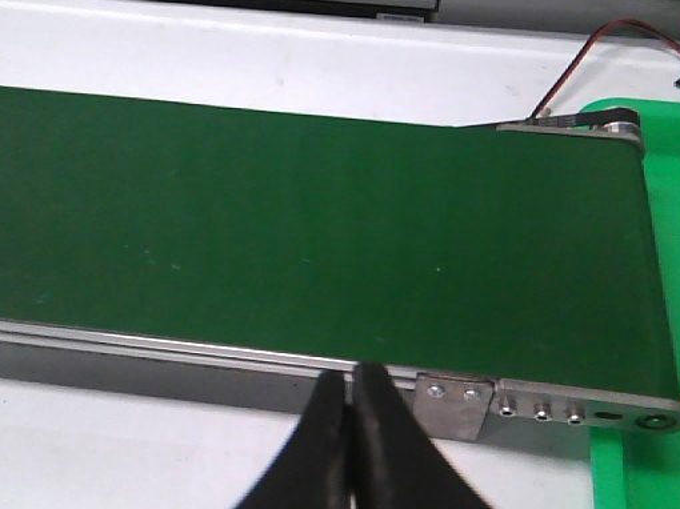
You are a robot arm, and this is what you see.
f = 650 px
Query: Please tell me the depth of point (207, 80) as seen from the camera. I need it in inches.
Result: 19.5 in
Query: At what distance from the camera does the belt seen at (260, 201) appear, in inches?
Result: 13.4 in
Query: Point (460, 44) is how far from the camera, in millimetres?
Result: 516 mm
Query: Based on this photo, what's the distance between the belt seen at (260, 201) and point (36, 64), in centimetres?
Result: 28.1 cm
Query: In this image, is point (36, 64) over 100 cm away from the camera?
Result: no
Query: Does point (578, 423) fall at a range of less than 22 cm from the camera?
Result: no
